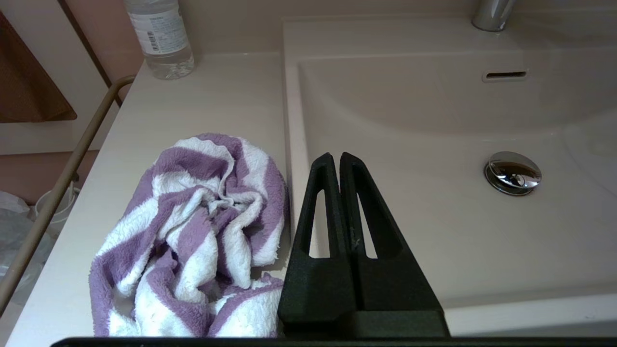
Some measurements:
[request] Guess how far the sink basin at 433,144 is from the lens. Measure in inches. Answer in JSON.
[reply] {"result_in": 18.2}
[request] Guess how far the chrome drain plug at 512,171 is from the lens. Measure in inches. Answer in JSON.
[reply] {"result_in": 16.3}
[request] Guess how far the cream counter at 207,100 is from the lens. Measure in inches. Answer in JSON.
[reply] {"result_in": 18.1}
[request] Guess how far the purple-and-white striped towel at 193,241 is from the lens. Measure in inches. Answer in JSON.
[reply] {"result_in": 8.6}
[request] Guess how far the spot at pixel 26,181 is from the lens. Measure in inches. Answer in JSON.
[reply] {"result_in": 30.5}
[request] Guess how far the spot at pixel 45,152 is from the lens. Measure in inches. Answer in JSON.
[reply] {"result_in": 28.4}
